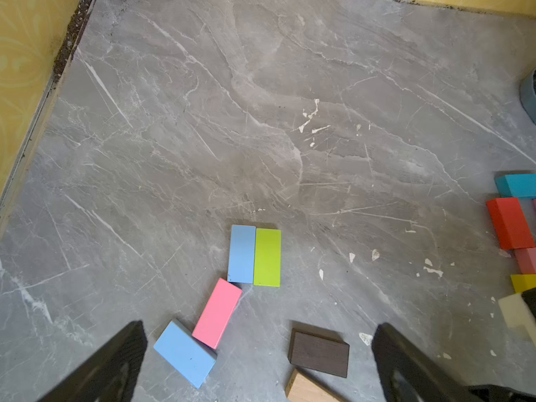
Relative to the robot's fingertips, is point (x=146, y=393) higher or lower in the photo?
lower
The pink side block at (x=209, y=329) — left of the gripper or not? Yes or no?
yes
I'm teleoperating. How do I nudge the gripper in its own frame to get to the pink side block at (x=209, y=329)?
0.047 m to the left, 0.133 m down, 0.100 m forward
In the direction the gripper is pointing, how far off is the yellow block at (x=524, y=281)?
about 0.144 m
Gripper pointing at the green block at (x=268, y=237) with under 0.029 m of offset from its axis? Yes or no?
no
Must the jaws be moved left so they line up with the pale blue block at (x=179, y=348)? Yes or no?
yes
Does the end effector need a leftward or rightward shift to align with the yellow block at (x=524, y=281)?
right
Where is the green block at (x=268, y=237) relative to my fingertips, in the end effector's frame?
0.016 m to the right, 0.070 m down, 0.165 m forward
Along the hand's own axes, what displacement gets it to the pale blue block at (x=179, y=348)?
0.077 m to the left, 0.144 m down, 0.088 m forward
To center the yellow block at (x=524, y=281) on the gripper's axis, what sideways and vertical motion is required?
0.318 m to the right, 0.115 m down
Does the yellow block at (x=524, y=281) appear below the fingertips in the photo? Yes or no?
no
